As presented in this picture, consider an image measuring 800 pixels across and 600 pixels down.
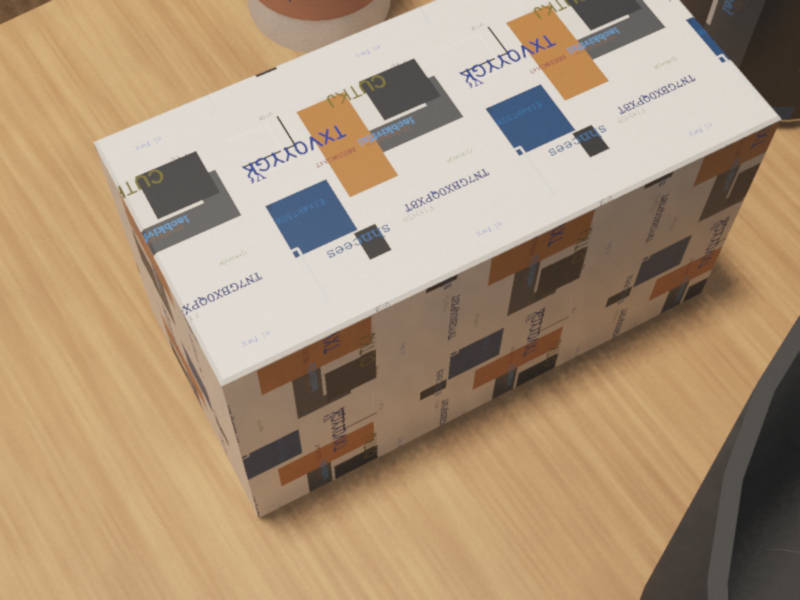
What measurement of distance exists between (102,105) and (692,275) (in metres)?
0.180

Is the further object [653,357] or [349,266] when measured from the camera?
[653,357]

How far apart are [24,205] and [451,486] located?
0.147m

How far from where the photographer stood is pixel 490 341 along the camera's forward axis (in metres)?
0.290

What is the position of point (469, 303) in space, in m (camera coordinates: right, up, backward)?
(0.015, -0.001, -0.266)

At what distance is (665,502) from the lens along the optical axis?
31.1cm

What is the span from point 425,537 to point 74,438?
0.308 ft

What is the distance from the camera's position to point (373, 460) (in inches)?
12.44

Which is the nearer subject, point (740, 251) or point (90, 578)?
point (90, 578)

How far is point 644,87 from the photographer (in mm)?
273

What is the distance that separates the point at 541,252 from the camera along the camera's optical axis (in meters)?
0.264

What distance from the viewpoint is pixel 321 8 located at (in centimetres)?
36.2

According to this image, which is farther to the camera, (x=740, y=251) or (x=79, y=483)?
(x=740, y=251)

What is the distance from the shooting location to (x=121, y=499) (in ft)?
1.018

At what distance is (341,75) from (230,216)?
0.142 ft

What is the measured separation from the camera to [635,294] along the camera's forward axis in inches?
12.36

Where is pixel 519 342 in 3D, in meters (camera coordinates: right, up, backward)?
(0.029, -0.010, -0.300)
